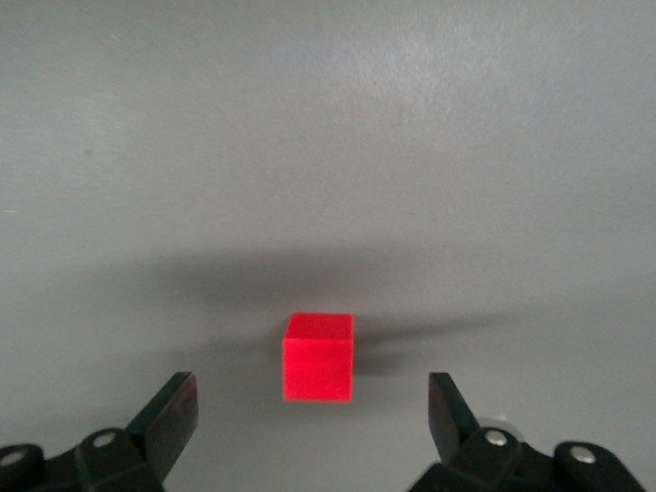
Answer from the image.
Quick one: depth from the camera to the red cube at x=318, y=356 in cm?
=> 19 cm
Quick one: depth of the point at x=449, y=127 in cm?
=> 20 cm
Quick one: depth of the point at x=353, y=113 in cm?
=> 20 cm
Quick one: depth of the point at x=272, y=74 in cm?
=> 20 cm
